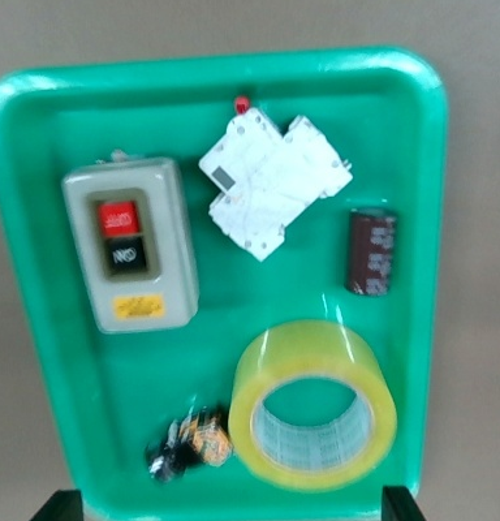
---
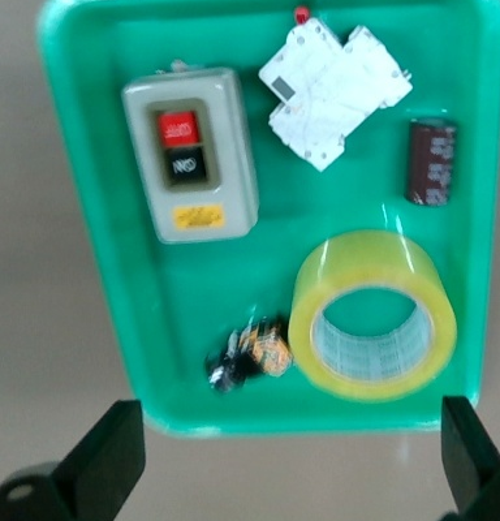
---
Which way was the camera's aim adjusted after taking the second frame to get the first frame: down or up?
up

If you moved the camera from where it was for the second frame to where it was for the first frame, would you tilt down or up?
up

